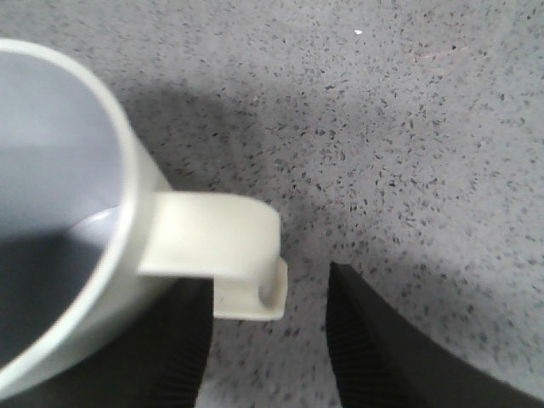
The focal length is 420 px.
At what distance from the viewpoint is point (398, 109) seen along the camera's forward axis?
7.93 inches

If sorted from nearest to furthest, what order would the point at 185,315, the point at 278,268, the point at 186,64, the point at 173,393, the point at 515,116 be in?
the point at 173,393
the point at 185,315
the point at 278,268
the point at 515,116
the point at 186,64

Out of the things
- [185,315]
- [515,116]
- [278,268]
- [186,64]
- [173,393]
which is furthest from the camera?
[186,64]

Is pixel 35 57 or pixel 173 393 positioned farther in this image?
pixel 35 57

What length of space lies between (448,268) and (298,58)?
12.6 centimetres

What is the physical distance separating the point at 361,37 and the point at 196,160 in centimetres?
10.8

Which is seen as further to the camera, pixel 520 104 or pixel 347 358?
pixel 520 104

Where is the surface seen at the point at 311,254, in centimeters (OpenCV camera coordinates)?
(1.8, 2.5, 17.6)

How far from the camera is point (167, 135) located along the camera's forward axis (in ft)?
0.676

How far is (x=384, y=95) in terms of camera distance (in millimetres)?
205

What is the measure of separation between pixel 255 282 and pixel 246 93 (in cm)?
13.8

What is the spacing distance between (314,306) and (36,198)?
0.113m

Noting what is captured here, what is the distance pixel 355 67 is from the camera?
0.701 ft

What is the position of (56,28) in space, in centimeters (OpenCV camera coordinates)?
(-11.7, -9.1, 23.2)

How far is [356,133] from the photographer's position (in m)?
0.198

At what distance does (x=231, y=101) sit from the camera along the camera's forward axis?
0.212 meters

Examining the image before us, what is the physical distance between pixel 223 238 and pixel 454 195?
12.5 centimetres

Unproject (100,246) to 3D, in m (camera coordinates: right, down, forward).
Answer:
(-0.070, 0.022, 0.174)

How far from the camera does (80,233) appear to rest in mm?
176

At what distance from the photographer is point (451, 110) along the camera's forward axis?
7.82 inches

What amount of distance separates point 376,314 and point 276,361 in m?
0.090

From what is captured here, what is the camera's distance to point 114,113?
0.091m

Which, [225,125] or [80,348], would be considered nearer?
[80,348]
